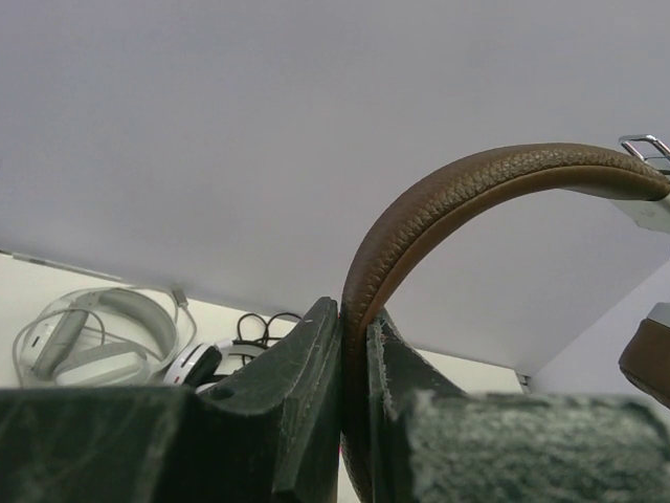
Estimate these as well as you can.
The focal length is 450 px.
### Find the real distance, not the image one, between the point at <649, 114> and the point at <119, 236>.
I get 86.0 cm.

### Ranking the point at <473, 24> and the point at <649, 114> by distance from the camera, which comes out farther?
The point at <649, 114>, it's more distant.

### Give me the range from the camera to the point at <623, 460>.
I'd estimate 2.9 cm.

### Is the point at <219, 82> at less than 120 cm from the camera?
yes

